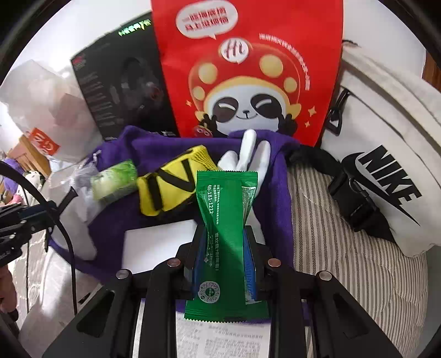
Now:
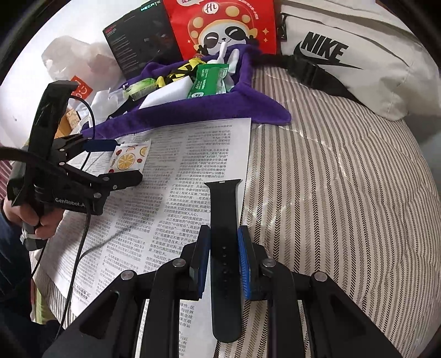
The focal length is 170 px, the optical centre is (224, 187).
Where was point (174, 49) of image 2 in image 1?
[164, 108]
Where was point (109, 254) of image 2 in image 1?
out of view
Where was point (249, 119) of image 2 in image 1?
hidden
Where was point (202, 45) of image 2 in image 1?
[209, 115]
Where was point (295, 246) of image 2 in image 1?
out of view
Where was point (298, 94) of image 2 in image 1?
[341, 250]
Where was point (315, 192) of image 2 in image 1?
out of view
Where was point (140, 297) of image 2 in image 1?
on the gripper
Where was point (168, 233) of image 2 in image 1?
out of view
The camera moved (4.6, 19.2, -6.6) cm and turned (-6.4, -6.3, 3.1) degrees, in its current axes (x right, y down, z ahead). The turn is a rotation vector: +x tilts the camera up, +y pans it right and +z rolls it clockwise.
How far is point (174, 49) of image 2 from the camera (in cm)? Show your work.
Same point in image 1: (164, 108)
Lens distortion: too large to triangulate
Depth ≈ 30.4 cm
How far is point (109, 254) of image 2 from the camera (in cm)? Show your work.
Same point in image 1: out of view, so can't triangulate
Depth ≈ 13.4 cm
